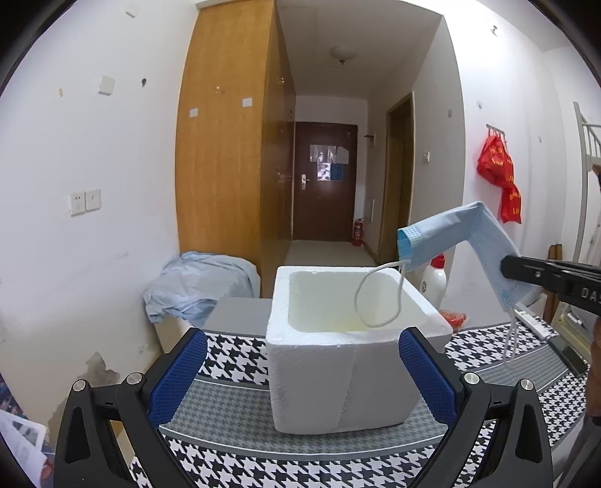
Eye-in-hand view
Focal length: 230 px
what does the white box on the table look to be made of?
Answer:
It looks like styrofoam.
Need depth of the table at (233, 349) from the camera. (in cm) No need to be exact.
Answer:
38 cm.
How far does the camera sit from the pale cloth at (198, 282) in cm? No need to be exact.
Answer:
114 cm.
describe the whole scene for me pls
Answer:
It's an indoor room with scuffed white walls, a tall wooden wardrobe and a hallway leading to a dark door with papers stuck on it. In front is a table with a black, white and grey houndstooth cover and an open white box on it. A light blue face mask hangs from a black tool at the right, and red bags hang on the wall behind.
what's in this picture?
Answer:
A wide-angle wrist view of a gripper with blue pads in front of an open white box on a patterned tabletop, with a blue face mask held up at the right by a second black tool.
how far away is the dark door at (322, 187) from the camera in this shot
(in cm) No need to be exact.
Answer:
372 cm.
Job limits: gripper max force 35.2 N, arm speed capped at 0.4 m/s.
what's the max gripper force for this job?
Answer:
The max gripper force is 35.2 N.
